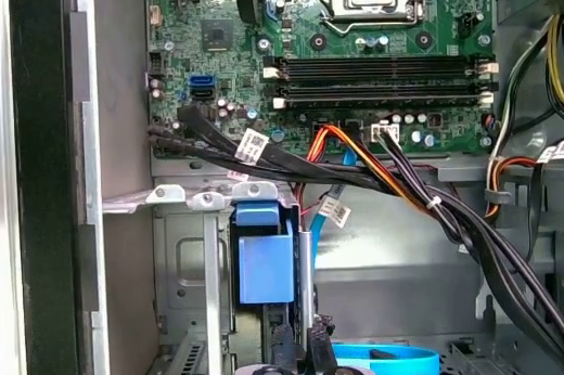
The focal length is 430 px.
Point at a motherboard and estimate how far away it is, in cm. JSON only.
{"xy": [297, 22], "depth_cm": 30.2}
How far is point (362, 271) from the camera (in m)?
0.327
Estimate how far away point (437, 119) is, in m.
0.300
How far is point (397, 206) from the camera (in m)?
0.326
